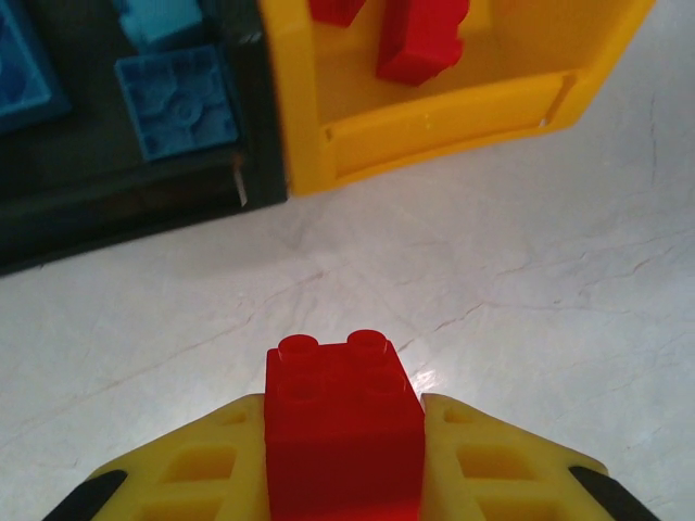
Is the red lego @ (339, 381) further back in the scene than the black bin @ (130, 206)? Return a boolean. false
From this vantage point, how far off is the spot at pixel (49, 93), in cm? roughly 13.3 centimetres
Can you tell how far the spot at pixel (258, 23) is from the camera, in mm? roughly 96 millimetres
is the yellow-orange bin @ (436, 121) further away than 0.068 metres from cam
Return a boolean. true
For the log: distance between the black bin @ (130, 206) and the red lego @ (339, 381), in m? roughly 0.087 metres
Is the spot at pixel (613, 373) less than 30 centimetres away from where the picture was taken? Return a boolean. true
